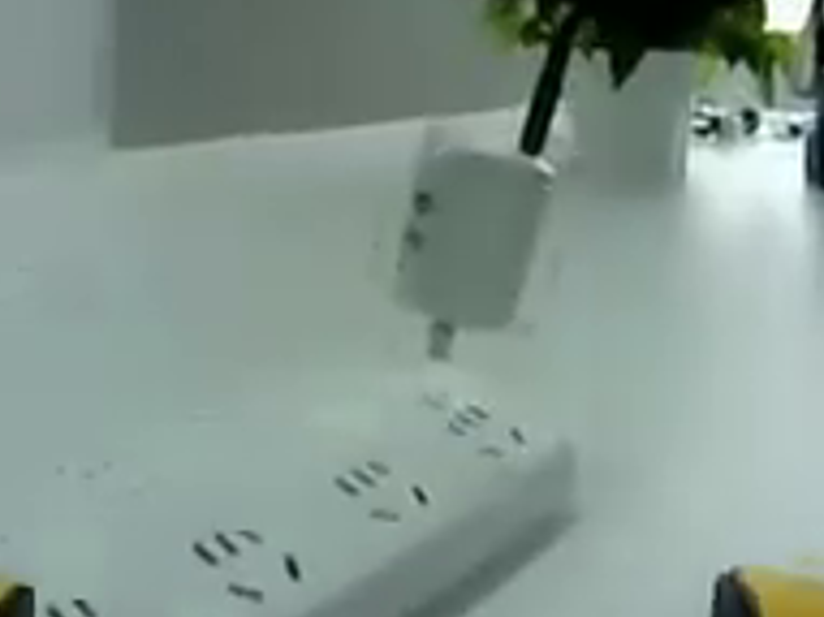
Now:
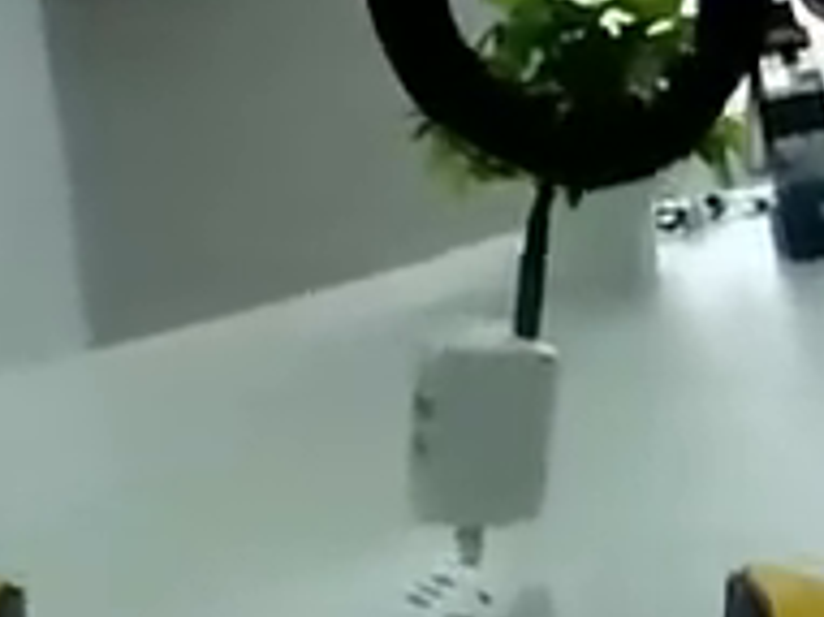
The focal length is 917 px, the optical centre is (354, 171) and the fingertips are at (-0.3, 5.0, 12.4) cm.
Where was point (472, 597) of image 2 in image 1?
[505, 433]
